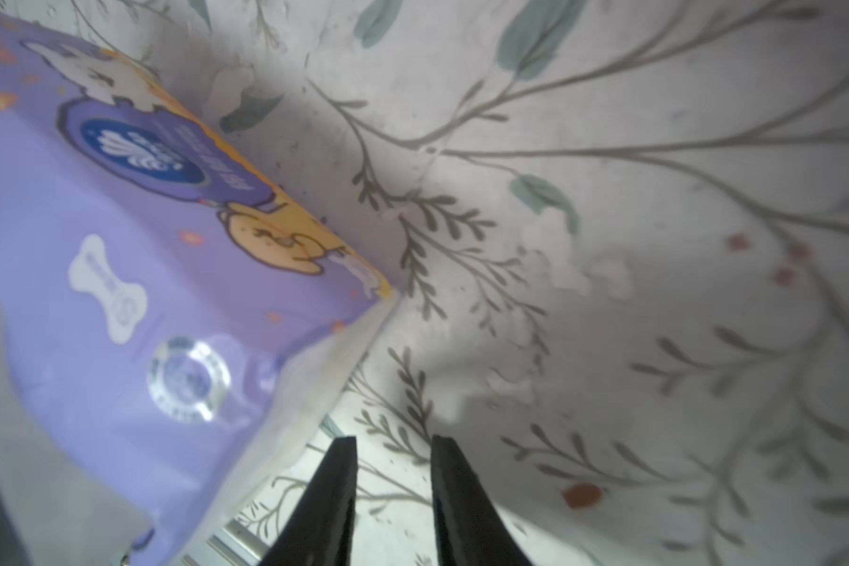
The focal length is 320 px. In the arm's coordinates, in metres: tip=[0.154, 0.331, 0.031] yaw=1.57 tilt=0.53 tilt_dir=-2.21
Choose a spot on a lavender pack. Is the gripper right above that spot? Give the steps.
Lavender pack: pixel (115, 255)
Going straight down, the gripper lands at: (414, 427)
Offset right in the image ≈ -0.038 m
Offset up in the image ≈ 0.059 m
Image right, in the arm's axes = (cos(yaw), sin(yaw)) = (cos(1.57), sin(1.57)) = (0.001, 1.000)
Image up, in the arm's axes = (-sin(yaw), cos(yaw)) = (-1.000, 0.001)
Move = offset right * image right + offset up * image up = -0.038 * (0.001, 1.000) + 0.059 * (-1.000, 0.001) = (-0.059, -0.038) m
New position = tip + move = (0.154, 0.331) + (-0.059, -0.038) = (0.095, 0.293) m
Length of the move = sqrt((-0.059)^2 + (-0.038)^2) = 0.070 m
Lined up (within 0.02 m)? 0.070 >= 0.02, so no
